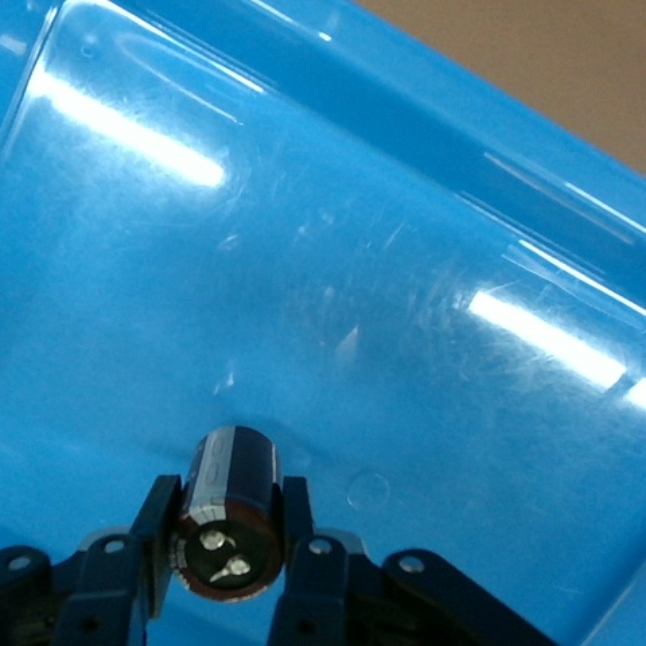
Which way must the camera pan, right or left, for the blue tray at (131, 228) to arrive at the middle of the frame?
Answer: Left.
Pushing the capacitor from its left side in the image, would it travel toward the middle or the edge of the photo?
Answer: The middle.
